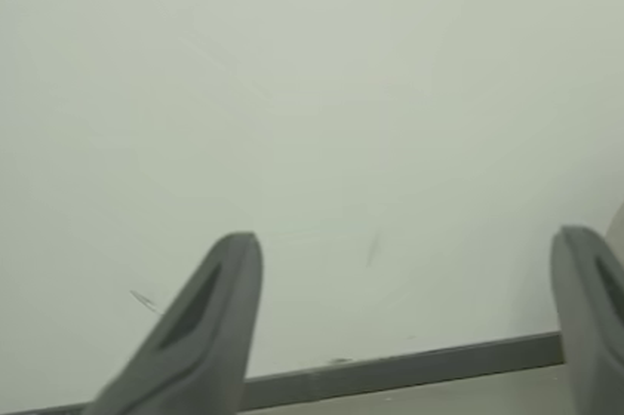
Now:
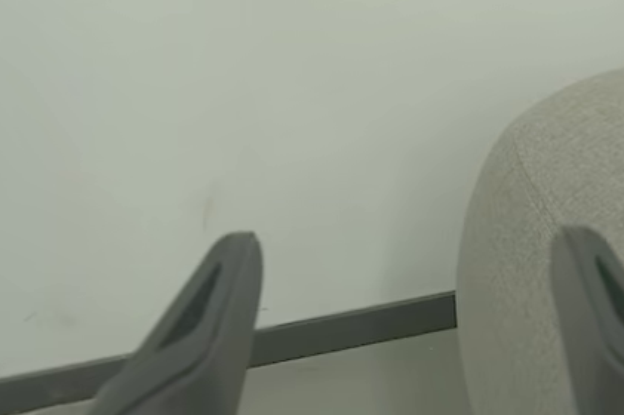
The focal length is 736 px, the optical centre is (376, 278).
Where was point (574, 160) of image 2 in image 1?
out of view
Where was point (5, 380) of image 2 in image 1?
hidden
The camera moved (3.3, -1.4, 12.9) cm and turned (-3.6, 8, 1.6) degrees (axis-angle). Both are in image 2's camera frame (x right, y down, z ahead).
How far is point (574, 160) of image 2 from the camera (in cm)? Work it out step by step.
Match in image 1: out of view, so can't triangulate
Estimated depth ≈ 34.9 cm
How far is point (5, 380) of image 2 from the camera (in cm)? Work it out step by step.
Match in image 1: hidden, so can't triangulate
Estimated depth ≈ 76.0 cm
